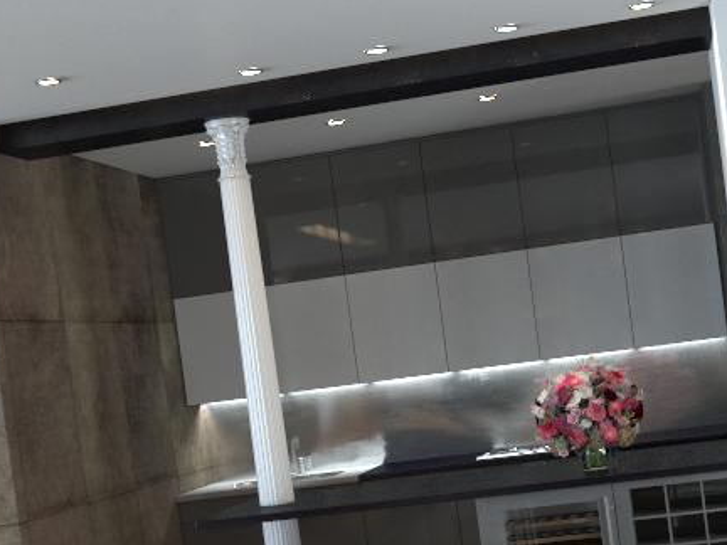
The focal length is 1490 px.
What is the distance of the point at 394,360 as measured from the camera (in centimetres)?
968

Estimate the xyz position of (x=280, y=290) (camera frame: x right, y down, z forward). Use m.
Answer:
(-0.55, 0.12, 9.87)

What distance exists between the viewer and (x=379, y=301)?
9724 millimetres

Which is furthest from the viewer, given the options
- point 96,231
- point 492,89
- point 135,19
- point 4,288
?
point 96,231

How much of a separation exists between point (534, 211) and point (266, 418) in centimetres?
280

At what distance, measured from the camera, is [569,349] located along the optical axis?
9.45 m

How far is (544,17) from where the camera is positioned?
263 inches

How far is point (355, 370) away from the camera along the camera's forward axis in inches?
383

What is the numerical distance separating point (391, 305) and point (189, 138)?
185cm

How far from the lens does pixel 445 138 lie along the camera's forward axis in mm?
9675

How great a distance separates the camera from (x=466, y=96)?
8.45 metres

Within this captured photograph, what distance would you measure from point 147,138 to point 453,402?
10.2 feet

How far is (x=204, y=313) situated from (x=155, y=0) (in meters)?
4.56

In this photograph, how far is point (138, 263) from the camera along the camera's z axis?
9.52m

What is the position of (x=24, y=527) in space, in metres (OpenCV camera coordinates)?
(-1.68, 1.26, 7.35)

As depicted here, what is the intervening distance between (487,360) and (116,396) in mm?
2374

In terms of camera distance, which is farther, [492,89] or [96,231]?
[96,231]

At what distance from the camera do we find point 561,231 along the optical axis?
374 inches

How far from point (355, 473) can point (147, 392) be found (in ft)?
4.61

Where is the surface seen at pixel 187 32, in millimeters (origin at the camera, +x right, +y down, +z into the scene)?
(-706, -959, 6140)

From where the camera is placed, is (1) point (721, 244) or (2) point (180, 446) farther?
(2) point (180, 446)

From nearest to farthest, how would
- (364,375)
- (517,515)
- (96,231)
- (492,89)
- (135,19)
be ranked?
(135,19) < (517,515) < (492,89) < (96,231) < (364,375)
